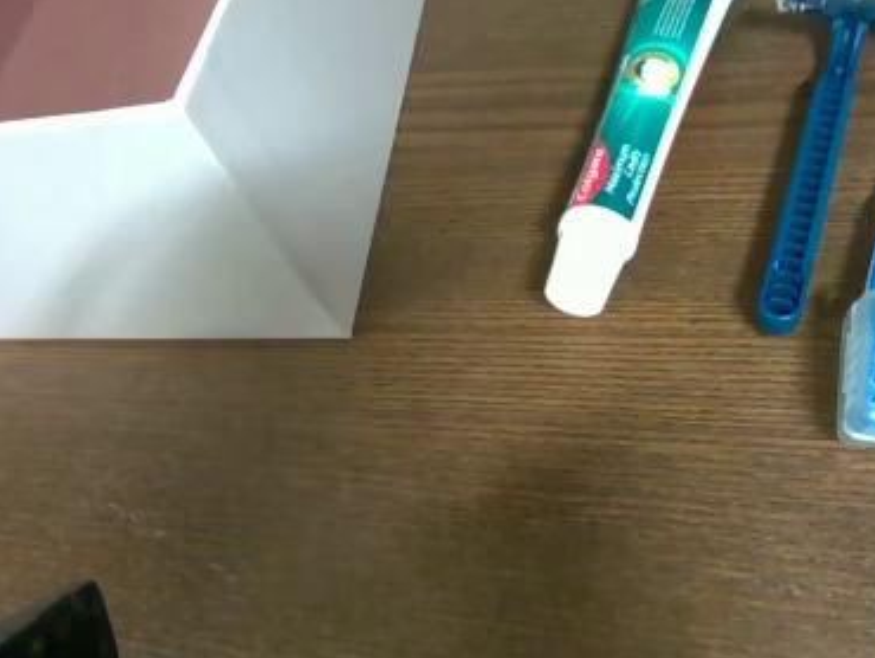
Which half, top or bottom, does the blue razor near 857,10 occupy after the frame is given a three-quarter turn anticlockwise?
bottom
Which border of the frame, left or right, lies furthest from the blue razor near 857,10?
left
